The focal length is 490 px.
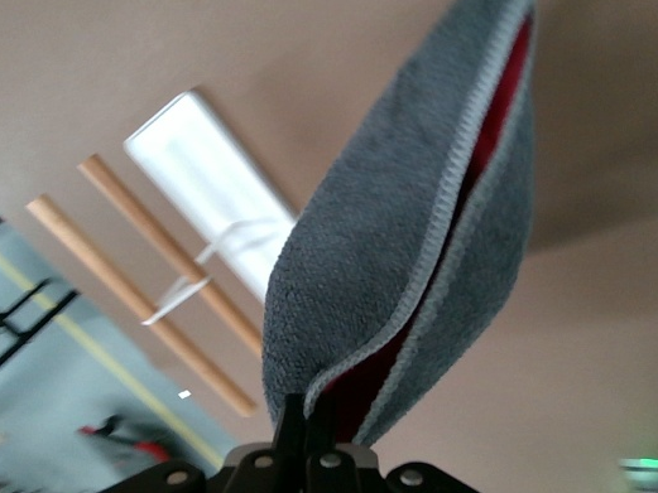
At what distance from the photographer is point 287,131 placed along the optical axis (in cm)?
38.2

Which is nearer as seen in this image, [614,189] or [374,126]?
[374,126]

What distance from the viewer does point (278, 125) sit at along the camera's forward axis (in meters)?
0.382

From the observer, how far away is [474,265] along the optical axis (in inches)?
6.73

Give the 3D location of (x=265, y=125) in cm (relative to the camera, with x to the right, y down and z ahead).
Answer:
(-5.0, -9.6, 38.7)

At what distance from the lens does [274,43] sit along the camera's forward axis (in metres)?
0.339

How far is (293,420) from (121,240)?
18.90 inches

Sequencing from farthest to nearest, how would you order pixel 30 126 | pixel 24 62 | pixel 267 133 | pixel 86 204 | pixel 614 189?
pixel 86 204 > pixel 30 126 > pixel 24 62 > pixel 267 133 > pixel 614 189

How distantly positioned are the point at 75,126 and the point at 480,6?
423mm

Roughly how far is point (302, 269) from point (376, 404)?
0.049 m

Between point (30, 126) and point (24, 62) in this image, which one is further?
point (30, 126)

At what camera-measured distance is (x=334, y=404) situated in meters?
0.152

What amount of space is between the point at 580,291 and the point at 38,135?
1.740ft

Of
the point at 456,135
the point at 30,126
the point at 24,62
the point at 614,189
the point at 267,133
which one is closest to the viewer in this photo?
the point at 456,135

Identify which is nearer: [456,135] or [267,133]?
[456,135]

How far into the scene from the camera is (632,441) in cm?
45.7

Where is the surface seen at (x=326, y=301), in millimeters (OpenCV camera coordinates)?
(-1, 18, 156)

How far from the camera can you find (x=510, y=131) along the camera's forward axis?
166 mm

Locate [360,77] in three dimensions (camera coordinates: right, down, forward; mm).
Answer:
(22, -115, 330)

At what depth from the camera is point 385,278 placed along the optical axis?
6.07 inches

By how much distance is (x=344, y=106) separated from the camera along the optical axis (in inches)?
13.76

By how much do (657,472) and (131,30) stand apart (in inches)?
24.26

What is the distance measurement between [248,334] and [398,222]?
261mm
